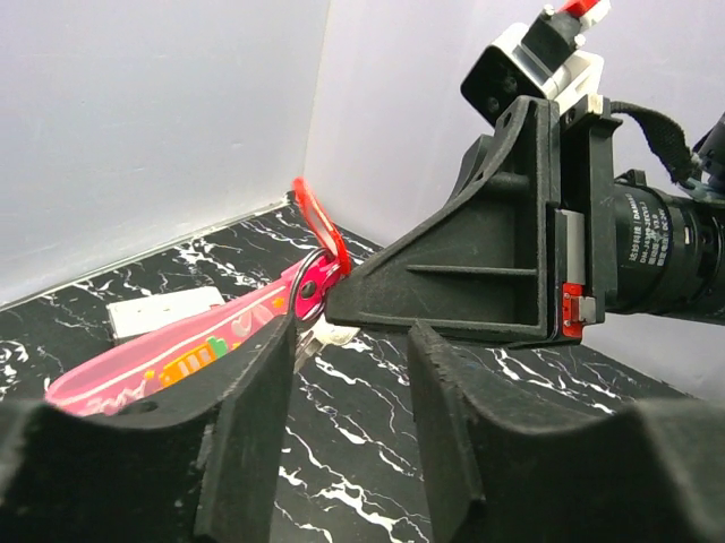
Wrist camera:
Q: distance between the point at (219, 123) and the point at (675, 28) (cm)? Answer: About 58 centimetres.
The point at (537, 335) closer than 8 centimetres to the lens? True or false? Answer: false
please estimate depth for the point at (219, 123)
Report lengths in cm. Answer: It's about 64 centimetres away.
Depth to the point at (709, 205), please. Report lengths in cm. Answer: About 19 centimetres from the camera.
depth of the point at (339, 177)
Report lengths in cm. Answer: Looks like 81 centimetres.
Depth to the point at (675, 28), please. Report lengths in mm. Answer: It's 486 millimetres away.
